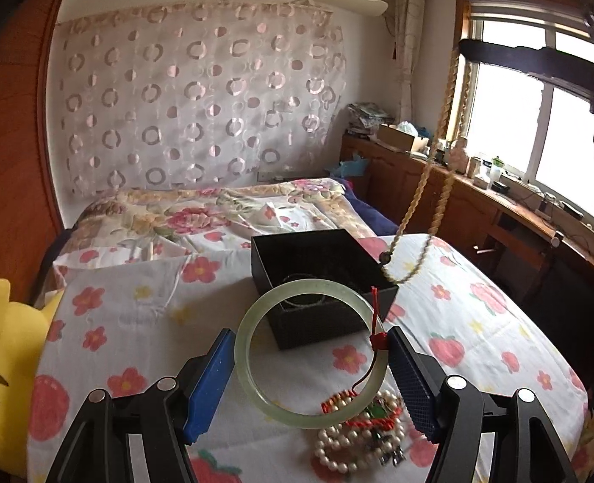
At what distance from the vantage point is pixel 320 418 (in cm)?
10.1

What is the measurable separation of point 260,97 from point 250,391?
205.2 cm

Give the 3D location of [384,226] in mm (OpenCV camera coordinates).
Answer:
(390, -73, 1128)

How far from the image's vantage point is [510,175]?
1.252 metres

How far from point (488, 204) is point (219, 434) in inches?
57.38

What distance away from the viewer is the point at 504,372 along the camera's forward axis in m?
0.209

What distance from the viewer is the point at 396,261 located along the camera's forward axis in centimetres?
40.1

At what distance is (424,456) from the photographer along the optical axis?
0.142 m

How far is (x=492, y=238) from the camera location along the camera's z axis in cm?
110.7

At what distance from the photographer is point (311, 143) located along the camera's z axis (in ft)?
6.883

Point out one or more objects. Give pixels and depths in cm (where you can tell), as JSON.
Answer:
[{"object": "wooden cabinet", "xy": [503, 230], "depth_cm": 102.3}, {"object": "pearl bracelet", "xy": [346, 451]}, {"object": "open black box", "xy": [321, 328], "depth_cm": 23.9}, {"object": "folded floral quilt", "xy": [209, 218], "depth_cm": 105.3}, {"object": "long tan bead necklace", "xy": [422, 183]}, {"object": "pale green jade bangle", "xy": [242, 353]}]

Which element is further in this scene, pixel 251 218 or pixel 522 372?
pixel 251 218

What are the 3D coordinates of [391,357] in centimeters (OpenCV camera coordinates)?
(4.1, 5.0, 10.0)

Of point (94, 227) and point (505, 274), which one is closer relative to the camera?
point (94, 227)

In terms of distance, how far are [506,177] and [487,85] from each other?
30.98 inches

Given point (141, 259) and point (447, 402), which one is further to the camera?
point (141, 259)

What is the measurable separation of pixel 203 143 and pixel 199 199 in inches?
32.30

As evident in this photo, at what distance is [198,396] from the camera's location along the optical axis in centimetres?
6.6
